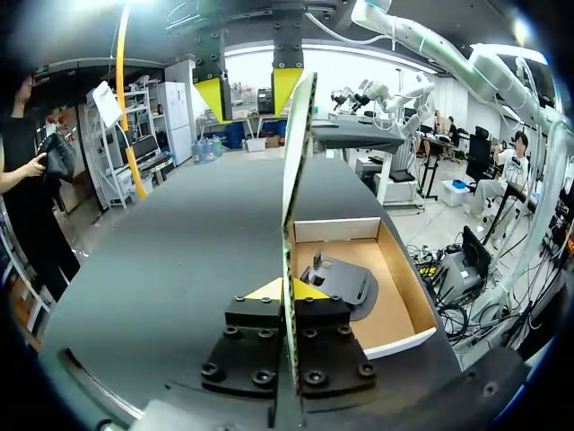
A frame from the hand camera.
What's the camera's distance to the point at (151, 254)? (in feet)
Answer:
0.9 feet
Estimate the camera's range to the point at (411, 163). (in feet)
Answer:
5.6 feet
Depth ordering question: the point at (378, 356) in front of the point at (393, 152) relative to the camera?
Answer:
Yes
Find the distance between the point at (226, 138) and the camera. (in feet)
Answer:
13.6 feet
